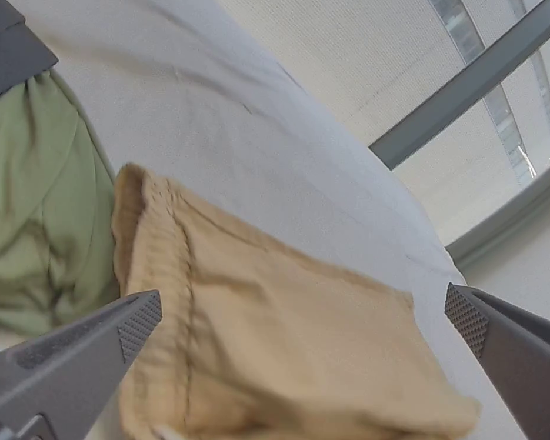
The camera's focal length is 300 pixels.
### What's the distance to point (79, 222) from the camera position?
roughly 0.134 m

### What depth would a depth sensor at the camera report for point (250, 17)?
roughly 0.947 m

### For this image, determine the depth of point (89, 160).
roughly 0.156 m

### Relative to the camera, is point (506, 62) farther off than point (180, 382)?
yes

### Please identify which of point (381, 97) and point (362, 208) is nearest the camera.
point (362, 208)

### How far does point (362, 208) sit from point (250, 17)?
roughly 0.825 m

